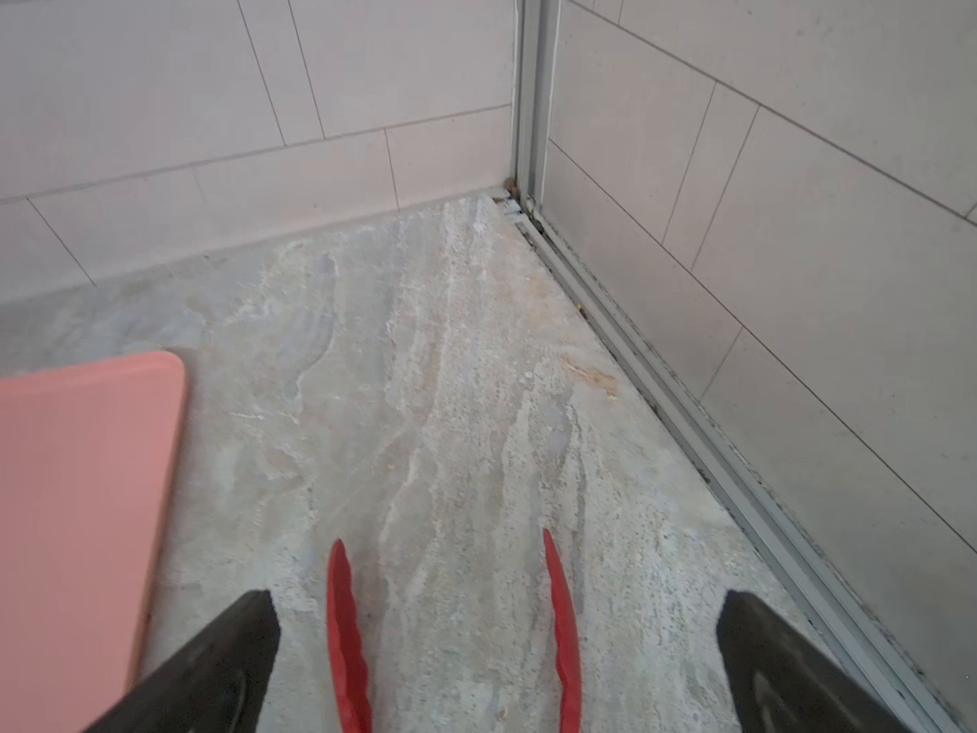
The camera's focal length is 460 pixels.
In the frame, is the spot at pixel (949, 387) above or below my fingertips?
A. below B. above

B.

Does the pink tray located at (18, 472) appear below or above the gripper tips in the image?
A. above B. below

A.

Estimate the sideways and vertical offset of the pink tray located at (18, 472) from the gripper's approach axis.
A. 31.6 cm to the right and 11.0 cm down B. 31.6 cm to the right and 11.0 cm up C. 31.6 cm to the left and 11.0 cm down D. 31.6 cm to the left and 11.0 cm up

C.

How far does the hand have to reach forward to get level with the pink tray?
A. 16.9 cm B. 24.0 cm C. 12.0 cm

A.

